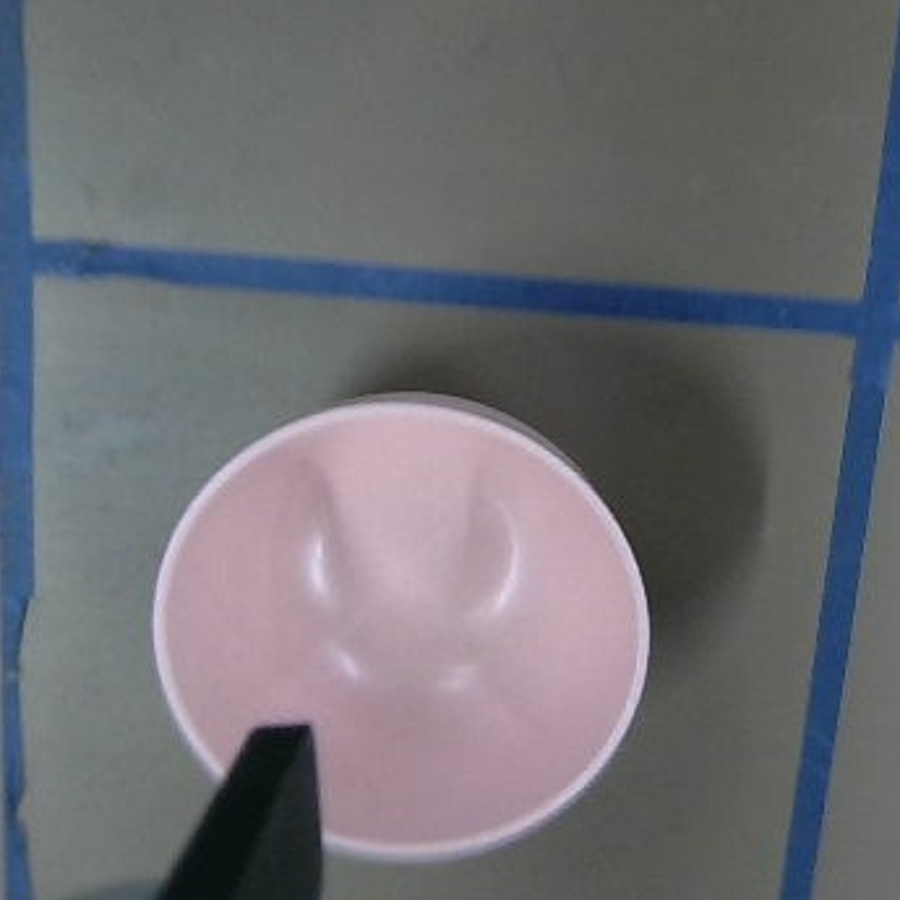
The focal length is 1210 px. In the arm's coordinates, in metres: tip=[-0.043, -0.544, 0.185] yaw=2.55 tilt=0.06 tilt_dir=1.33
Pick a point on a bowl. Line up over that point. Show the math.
Bowl: at (403, 575)
Where the gripper would land: (623, 413)
Gap right in the image ≈ -0.064 m
Gap up in the image ≈ -0.047 m
Image right, in the arm's axes = (cos(yaw), sin(yaw)) = (cos(2.55), sin(2.55)) = (-0.830, 0.558)
Image up, in the arm's axes = (-sin(yaw), cos(yaw)) = (-0.558, -0.830)
Move = gap right × image right + gap up × image up = -0.064 × (-0.830, 0.558) + (-0.047) × (-0.558, -0.830) = (0.079, 0.003) m
Goal = tip + move = (-0.043, -0.544) + (0.079, 0.003) = (0.036, -0.541) m
Length of the move = √(0.079² + 0.003²) = 0.079 m
Lined up before the move (within 0.02 m)? 0.079 ≥ 0.02, so no
